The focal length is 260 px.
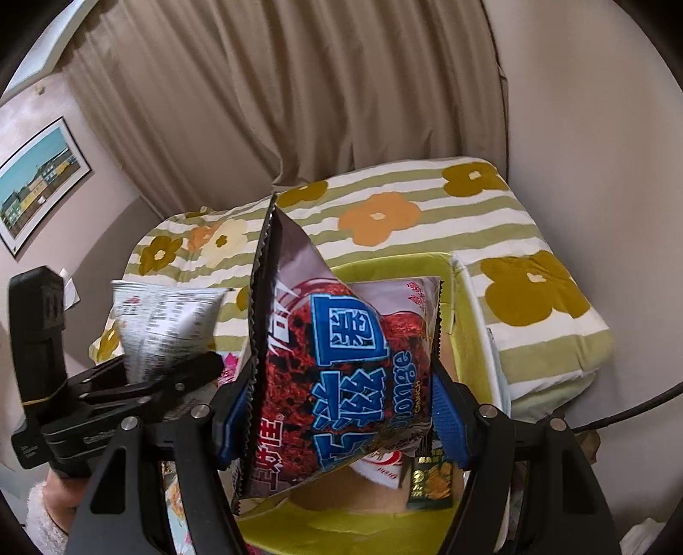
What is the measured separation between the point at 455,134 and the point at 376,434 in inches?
54.34

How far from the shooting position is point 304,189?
1.160 m

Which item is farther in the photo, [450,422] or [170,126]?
[170,126]

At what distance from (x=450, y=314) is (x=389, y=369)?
280 mm

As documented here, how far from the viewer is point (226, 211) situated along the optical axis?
4.698 ft

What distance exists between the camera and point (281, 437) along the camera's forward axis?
72 mm

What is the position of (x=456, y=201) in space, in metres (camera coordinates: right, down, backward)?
(0.392, -0.307, -0.802)

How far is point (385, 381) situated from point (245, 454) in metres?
0.054

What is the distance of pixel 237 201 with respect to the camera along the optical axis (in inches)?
59.12

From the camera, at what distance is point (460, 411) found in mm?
73

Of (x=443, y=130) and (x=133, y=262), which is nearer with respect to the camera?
(x=443, y=130)

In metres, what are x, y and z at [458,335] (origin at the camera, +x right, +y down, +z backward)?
(0.148, 0.057, -0.309)

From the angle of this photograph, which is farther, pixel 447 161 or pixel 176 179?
pixel 176 179

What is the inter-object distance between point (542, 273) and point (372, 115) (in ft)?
3.287

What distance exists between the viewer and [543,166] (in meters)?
0.669

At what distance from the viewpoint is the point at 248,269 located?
0.945 meters

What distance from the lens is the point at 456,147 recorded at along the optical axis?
1093mm
